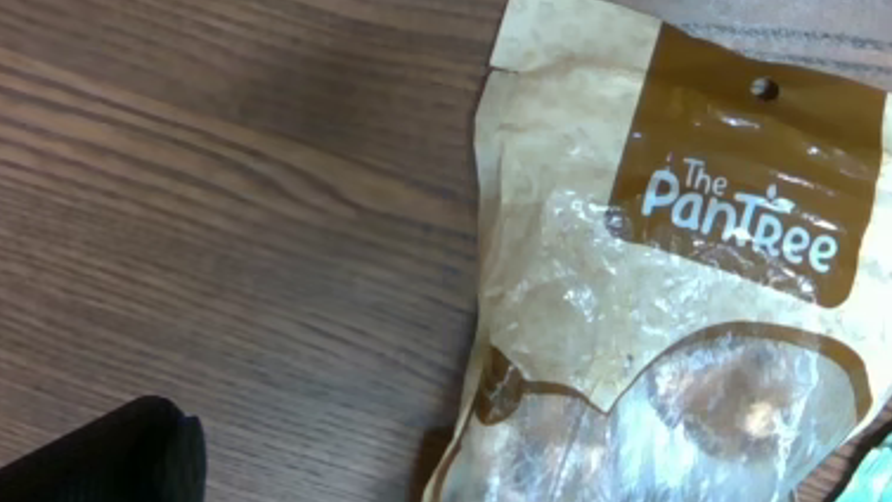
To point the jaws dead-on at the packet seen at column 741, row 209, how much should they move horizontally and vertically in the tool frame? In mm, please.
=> right: 49 / down: 27
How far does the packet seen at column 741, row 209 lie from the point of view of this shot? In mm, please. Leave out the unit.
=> 206
